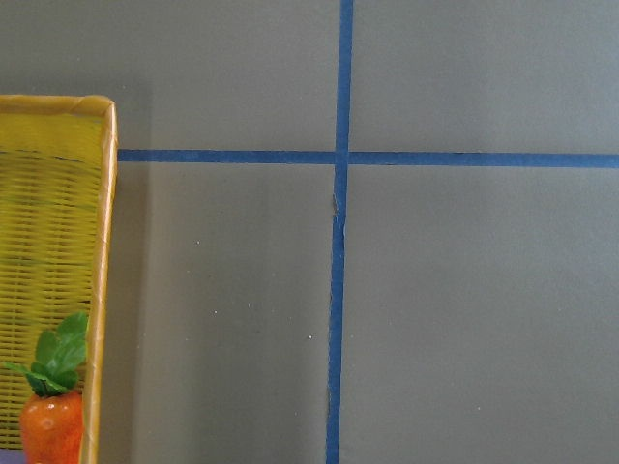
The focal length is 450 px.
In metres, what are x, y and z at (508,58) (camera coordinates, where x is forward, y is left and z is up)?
(0.343, -0.152, 0.132)

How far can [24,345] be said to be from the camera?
36.4 centimetres

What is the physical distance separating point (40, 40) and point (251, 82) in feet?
0.615

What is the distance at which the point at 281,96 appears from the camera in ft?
1.174

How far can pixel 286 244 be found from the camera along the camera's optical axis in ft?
1.164

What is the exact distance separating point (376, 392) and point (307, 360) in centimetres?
5.9

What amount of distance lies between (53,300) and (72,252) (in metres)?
0.041

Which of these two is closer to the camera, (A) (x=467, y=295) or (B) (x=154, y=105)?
(A) (x=467, y=295)

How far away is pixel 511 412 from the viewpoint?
1.108 feet

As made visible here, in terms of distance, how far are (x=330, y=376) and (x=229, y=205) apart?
15.7cm

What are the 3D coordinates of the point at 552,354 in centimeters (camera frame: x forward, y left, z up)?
(33.6, -18.2, -9.3)

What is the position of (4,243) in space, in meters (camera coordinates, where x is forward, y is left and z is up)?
(0.366, 0.251, -0.010)

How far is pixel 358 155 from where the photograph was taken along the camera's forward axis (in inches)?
13.87

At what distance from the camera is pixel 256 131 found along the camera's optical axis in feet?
1.177

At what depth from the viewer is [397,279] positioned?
34.7 cm

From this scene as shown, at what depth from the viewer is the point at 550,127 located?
339mm

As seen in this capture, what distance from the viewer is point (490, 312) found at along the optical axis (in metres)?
0.341

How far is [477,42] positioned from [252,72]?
17.7 cm

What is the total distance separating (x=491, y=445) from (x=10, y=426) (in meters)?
0.384
